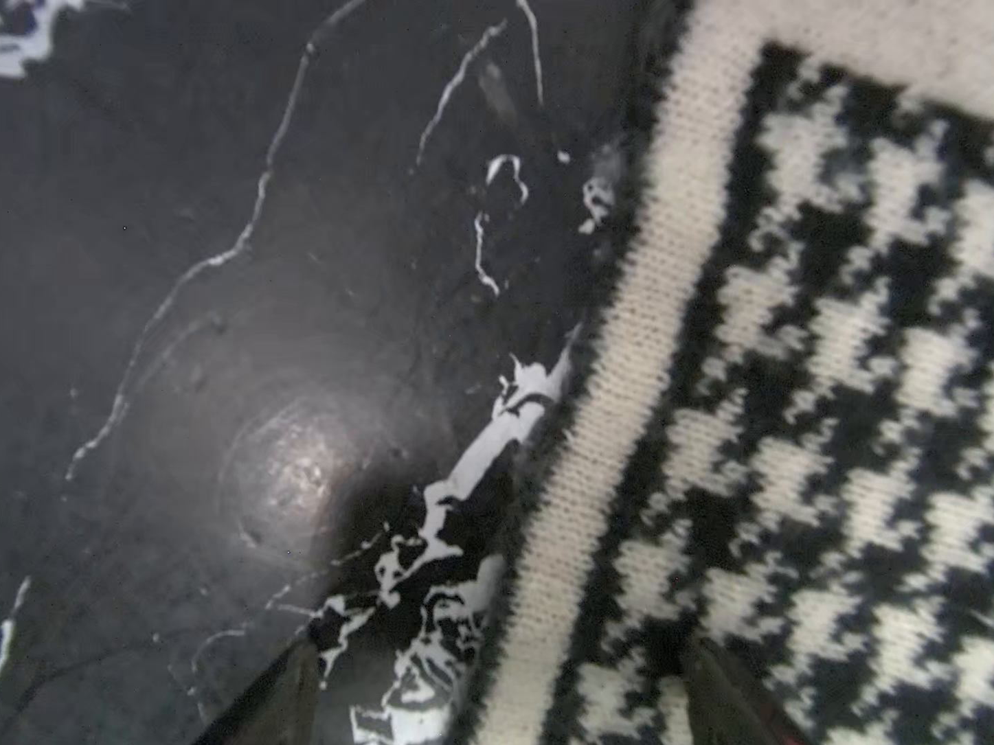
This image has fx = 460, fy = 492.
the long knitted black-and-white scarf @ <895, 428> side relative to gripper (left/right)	Right.
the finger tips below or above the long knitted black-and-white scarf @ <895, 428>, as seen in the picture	Below.
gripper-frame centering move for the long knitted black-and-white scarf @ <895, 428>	74 mm right and 44 mm up.
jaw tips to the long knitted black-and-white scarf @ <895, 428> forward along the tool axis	14 mm.
